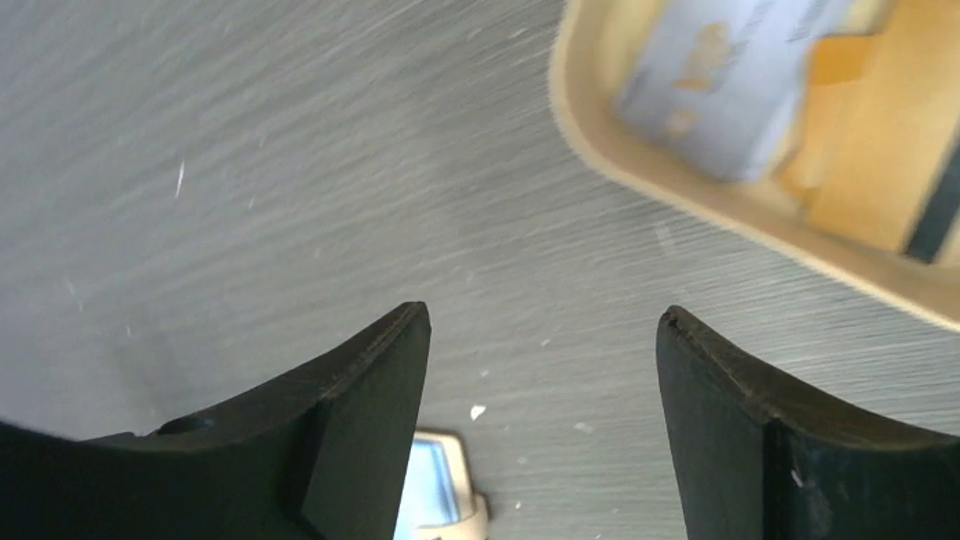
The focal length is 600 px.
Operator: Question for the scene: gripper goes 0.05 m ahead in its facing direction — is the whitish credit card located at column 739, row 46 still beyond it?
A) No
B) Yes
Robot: B
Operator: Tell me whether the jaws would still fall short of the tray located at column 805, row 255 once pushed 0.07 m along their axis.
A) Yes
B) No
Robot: B
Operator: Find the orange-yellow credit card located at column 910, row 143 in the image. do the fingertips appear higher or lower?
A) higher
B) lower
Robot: B
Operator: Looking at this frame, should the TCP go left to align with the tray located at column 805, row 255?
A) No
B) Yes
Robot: A
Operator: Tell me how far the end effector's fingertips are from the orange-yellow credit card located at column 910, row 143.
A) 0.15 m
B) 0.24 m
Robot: A
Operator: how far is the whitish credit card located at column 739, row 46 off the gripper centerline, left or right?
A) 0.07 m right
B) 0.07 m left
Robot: A
